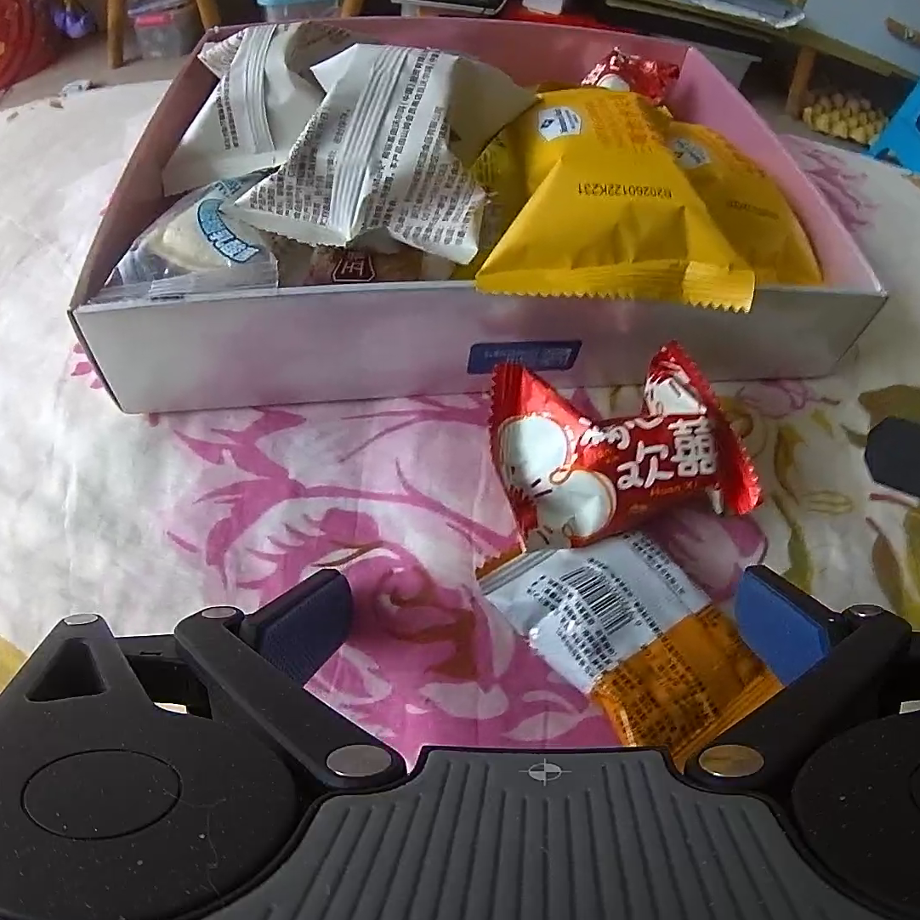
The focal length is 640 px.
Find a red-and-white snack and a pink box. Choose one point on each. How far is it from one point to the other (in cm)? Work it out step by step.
Red-and-white snack: pixel (582, 479), depth ≈ 15.3 cm
Pink box: pixel (384, 337), depth ≈ 15.9 cm
Offset in the image plane ≈ 6.2 cm
Depth offset = 15.9 − 15.3 = 0.6 cm
Distance = √(offset in the image plane² + depth offset²) = √(6.2² + 0.6²) = 6.2 cm
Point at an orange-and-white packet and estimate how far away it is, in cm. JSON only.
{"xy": [611, 614], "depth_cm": 14.4}
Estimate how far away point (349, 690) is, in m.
0.137
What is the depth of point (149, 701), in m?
0.062
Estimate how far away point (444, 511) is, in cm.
16.7
